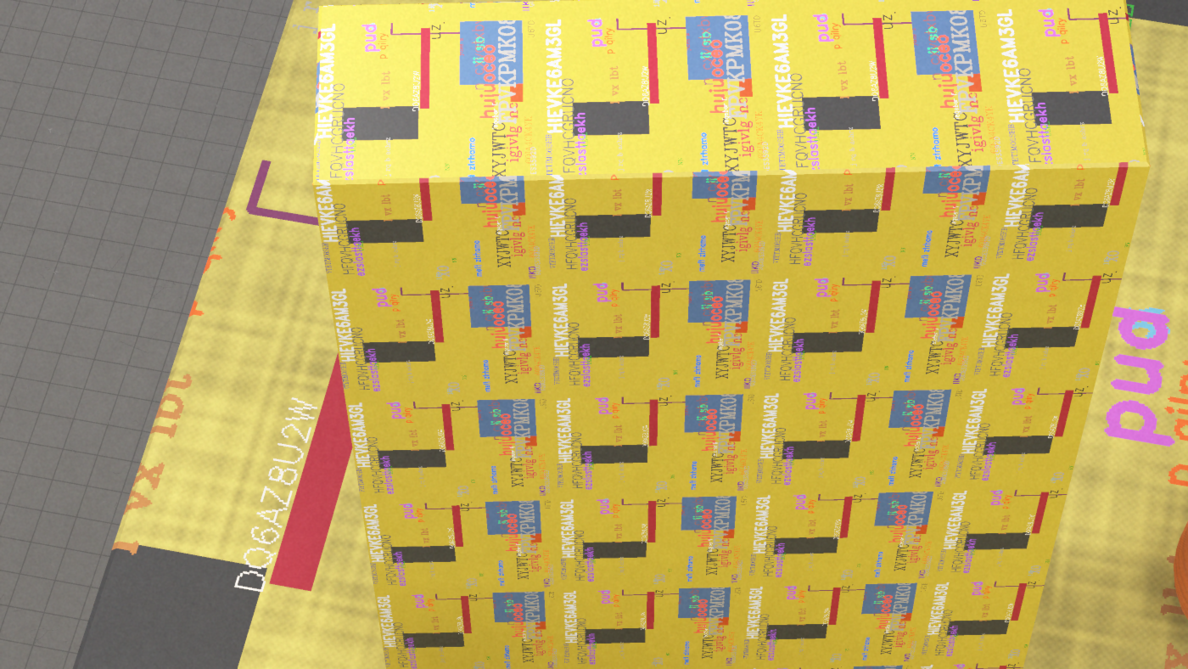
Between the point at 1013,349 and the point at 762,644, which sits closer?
the point at 1013,349

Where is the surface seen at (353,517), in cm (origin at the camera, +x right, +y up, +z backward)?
(-7.7, -5.8, -96.4)

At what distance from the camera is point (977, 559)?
0.856 metres

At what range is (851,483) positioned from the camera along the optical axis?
0.817m

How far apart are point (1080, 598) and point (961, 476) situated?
0.487 feet

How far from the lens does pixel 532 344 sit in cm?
75.4

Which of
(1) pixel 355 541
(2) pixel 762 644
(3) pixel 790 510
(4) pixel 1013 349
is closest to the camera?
(4) pixel 1013 349

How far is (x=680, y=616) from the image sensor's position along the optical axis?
2.895 ft

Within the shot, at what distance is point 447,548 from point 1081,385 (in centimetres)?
18.5

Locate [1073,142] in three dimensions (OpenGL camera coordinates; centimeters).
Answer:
(11.1, 4.4, -69.7)

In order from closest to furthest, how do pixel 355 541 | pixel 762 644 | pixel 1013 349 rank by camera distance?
pixel 1013 349
pixel 762 644
pixel 355 541

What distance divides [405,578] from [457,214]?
0.183m

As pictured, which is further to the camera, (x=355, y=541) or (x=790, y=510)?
(x=355, y=541)

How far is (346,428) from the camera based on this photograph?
982 mm

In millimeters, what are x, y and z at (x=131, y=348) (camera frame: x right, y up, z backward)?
(-265, -8, -1728)

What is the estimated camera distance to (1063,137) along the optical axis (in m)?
0.698

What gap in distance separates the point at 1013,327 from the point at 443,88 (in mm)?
157

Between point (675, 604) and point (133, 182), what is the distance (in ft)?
3.202

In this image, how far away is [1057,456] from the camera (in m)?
0.807

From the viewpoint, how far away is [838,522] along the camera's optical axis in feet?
2.742

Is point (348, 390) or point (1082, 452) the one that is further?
point (1082, 452)

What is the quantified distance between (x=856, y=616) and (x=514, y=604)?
0.330 feet

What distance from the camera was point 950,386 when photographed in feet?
2.545
